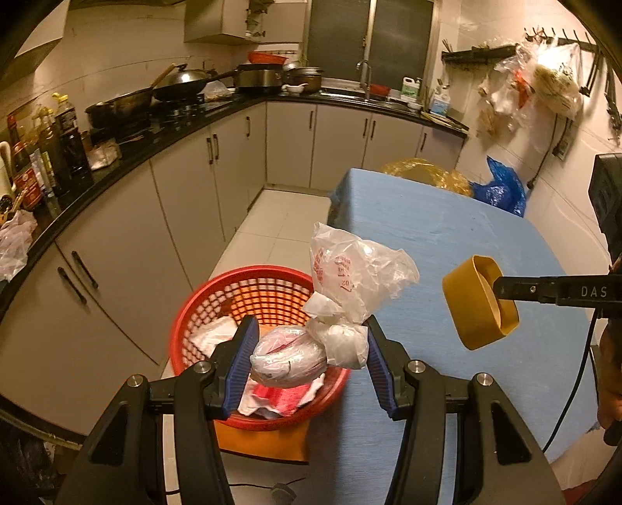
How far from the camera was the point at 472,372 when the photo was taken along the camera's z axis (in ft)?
0.738

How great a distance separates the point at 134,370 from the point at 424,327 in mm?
882

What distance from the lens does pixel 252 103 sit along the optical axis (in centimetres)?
117.2

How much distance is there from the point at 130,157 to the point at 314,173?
1416mm

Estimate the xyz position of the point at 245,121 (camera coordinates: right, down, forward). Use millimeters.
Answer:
(-367, -790, 1177)

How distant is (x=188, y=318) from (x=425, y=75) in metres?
2.360

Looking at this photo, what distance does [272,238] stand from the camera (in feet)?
4.858

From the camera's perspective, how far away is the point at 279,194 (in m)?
1.853

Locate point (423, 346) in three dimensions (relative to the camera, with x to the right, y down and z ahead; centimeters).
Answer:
(13.8, 10.7, 25.3)

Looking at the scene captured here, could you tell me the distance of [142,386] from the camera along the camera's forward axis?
57mm

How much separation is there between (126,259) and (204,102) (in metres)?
0.979

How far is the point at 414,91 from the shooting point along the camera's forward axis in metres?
1.540

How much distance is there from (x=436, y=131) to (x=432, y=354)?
1633 mm

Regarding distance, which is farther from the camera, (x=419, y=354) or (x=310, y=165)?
(x=310, y=165)

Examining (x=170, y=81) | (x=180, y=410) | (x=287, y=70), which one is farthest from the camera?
(x=287, y=70)

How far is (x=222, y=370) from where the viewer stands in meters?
0.073

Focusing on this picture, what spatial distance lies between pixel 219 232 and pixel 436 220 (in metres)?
1.080

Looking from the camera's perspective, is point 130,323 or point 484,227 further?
point 130,323

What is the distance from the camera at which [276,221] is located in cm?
160.7

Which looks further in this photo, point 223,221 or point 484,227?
point 223,221

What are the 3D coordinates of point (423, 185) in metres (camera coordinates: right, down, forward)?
(0.314, -0.203, 0.586)

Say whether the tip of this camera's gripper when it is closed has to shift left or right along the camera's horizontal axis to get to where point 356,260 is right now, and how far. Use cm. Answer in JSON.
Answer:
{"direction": "right", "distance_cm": 2.0}

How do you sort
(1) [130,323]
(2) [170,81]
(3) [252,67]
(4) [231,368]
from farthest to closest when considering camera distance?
(3) [252,67] > (2) [170,81] > (1) [130,323] > (4) [231,368]

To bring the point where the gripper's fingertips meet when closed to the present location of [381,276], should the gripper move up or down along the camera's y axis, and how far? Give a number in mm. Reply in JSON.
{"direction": "up", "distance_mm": 27}

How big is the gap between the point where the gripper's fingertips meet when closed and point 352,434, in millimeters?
145

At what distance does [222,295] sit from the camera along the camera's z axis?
1.000ft

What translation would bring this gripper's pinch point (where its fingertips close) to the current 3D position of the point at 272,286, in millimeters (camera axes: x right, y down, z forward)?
(-51, 3, 195)
